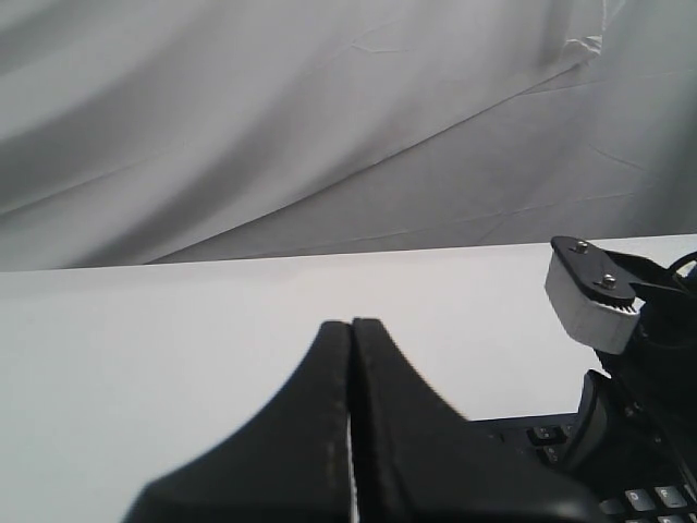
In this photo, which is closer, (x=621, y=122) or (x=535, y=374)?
(x=535, y=374)

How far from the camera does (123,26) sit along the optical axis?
0.644m

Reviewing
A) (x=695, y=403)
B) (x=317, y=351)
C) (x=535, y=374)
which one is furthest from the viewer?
(x=535, y=374)

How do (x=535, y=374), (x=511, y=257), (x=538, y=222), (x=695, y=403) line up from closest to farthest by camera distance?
1. (x=695, y=403)
2. (x=535, y=374)
3. (x=511, y=257)
4. (x=538, y=222)

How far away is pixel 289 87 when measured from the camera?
2.187 ft

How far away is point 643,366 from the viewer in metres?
0.161

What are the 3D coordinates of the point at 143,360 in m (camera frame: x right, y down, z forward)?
(-0.143, 0.086, 0.380)

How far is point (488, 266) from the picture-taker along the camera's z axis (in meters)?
0.443

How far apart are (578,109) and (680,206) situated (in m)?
0.215

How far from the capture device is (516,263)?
444 mm

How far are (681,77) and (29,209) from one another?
0.874 metres

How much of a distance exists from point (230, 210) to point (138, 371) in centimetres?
40.5

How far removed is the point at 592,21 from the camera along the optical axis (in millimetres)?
638

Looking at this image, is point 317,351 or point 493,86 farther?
point 493,86

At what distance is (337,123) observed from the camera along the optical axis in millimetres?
689

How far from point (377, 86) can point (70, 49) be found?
1.226ft

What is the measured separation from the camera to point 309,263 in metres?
0.471

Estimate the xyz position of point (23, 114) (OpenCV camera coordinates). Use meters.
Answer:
(-0.411, -0.156, 0.689)

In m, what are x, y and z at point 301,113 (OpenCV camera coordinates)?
(-0.058, -0.157, 0.682)

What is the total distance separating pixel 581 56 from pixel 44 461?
676mm

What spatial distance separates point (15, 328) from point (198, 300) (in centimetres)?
14.1

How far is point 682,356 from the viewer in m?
0.151

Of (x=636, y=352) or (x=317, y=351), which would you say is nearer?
(x=317, y=351)
